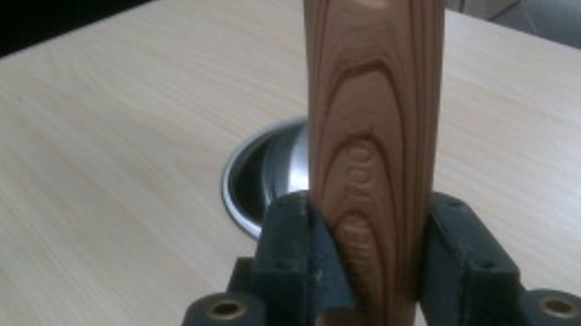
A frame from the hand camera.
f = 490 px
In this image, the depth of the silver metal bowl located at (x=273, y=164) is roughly 0.36 m.
